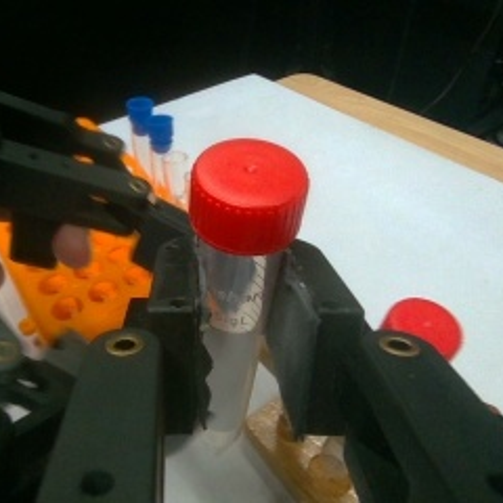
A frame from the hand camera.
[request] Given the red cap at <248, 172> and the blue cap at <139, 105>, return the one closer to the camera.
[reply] red cap
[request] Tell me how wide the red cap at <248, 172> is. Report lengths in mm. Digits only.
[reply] 17
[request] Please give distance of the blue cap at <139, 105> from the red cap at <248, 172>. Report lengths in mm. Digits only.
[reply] 231
